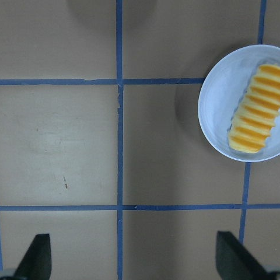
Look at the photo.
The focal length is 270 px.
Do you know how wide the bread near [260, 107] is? 6.0 centimeters.
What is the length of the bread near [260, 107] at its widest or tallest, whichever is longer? 15.0 centimeters.
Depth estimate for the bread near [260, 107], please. 44.5 centimeters.
